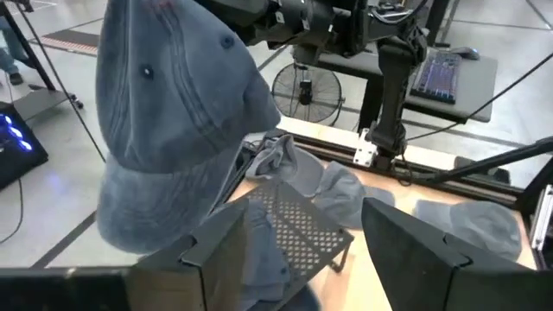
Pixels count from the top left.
Do you know how far the fingertips are from the blue hat at (196, 55)? [meters] Return JSON. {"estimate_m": 0.120}
